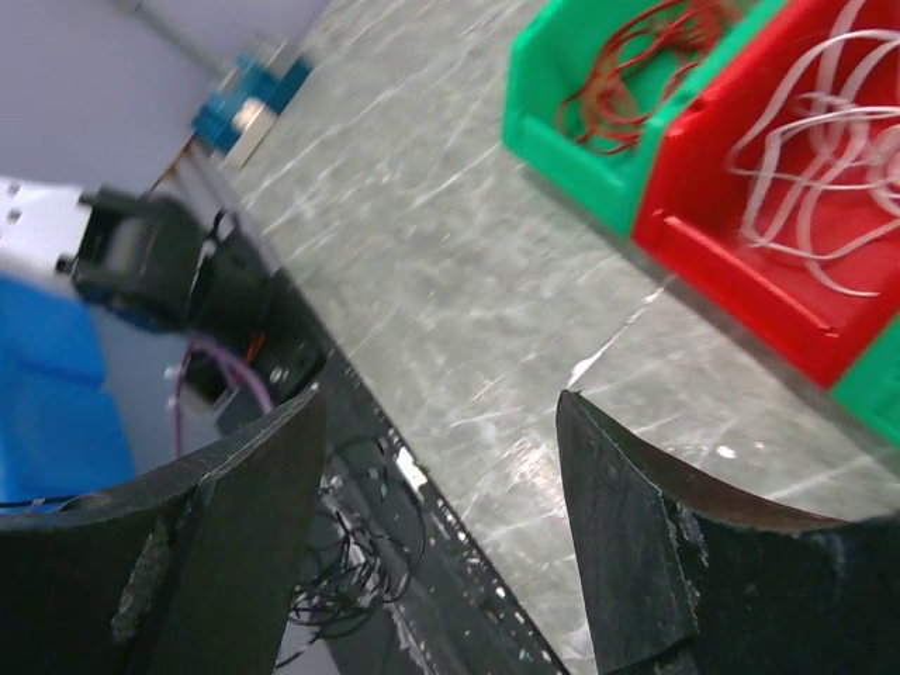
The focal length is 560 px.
<question>Would someone who claims the bright red plastic bin at (813, 324) lies right of the image centre be mistaken?</question>
<answer>No</answer>
<question>If someone accidentally deleted half the image and the part of the bright red plastic bin at (813, 324) survived, which half went, left or right?</question>
<answer>Left</answer>
